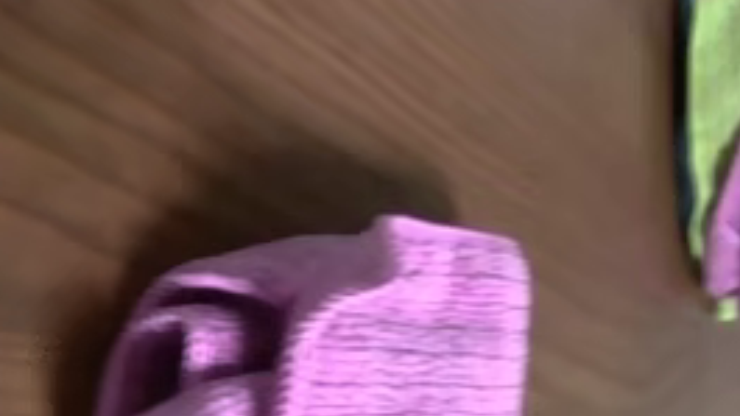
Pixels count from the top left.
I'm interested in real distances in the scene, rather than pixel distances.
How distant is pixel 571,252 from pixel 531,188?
55 millimeters.
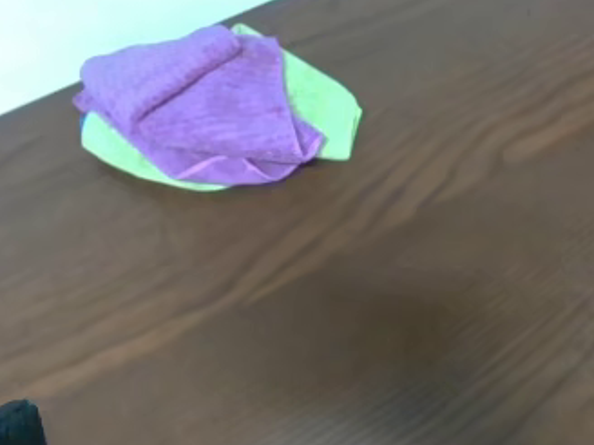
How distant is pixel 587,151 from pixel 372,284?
203 millimeters.
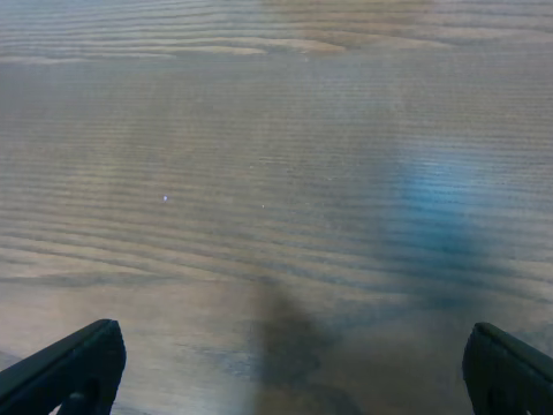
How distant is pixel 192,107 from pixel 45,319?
160 millimeters.
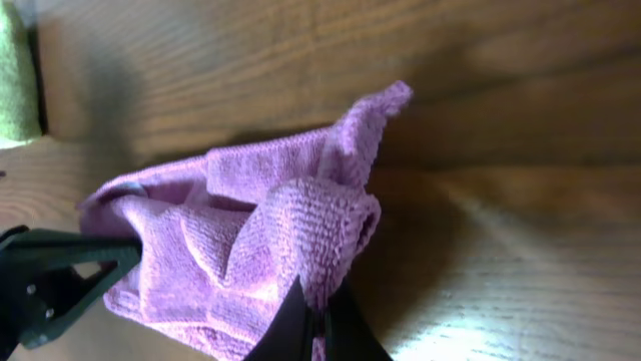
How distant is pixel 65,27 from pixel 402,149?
348 millimeters.
